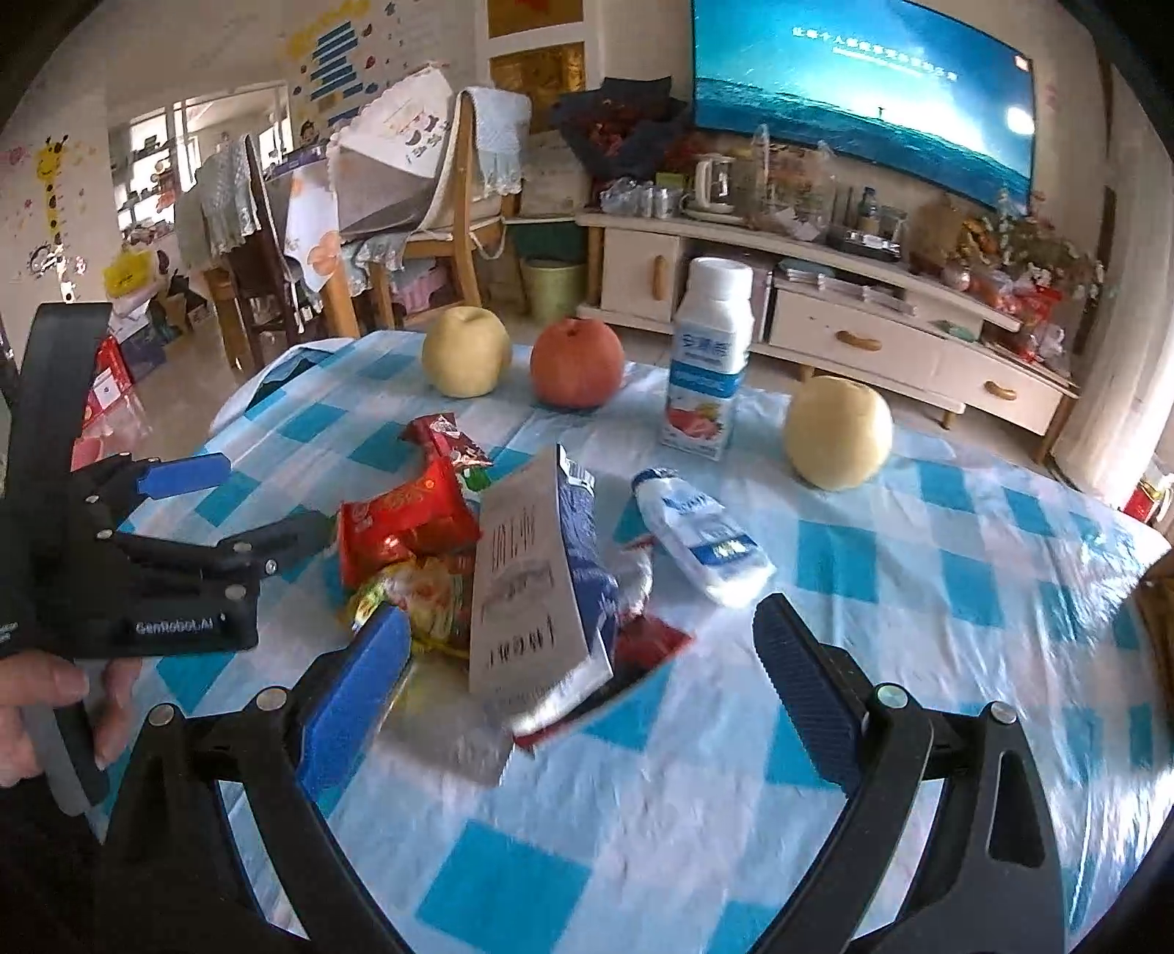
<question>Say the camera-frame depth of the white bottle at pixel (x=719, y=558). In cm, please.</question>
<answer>22</answer>
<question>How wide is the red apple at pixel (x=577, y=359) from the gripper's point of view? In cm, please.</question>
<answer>7</answer>
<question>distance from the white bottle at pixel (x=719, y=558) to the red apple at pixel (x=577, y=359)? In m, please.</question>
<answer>0.19</answer>
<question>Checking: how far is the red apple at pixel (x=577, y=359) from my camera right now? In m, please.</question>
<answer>0.33</answer>
